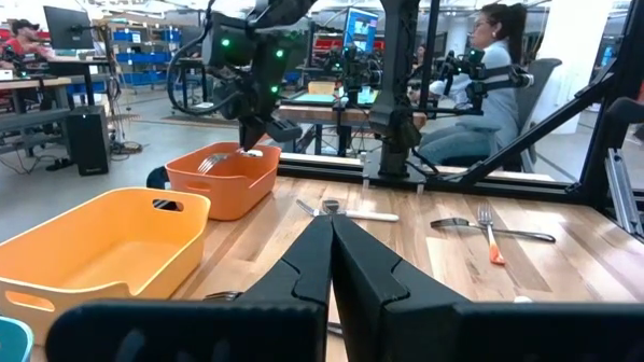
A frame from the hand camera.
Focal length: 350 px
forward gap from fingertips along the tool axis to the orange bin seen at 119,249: 0.293m
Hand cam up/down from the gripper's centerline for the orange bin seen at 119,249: down
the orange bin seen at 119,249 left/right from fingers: 0.249m left
